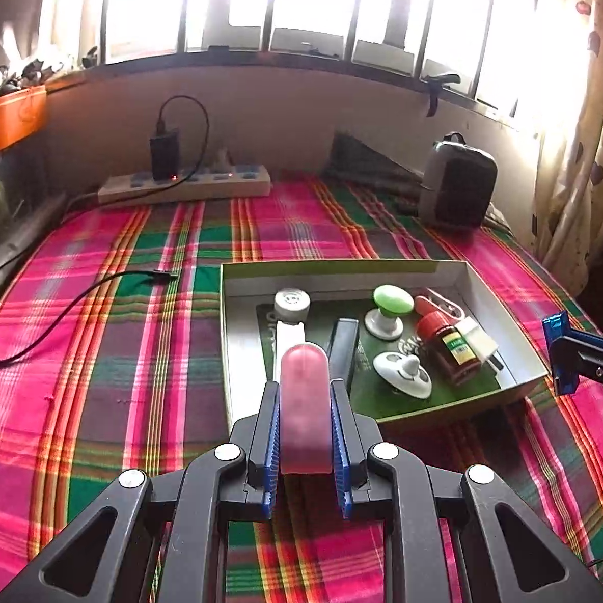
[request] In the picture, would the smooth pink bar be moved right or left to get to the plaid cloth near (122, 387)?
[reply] Left
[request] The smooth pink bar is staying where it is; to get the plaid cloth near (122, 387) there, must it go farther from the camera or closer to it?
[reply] Closer
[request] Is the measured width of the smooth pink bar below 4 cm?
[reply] Yes
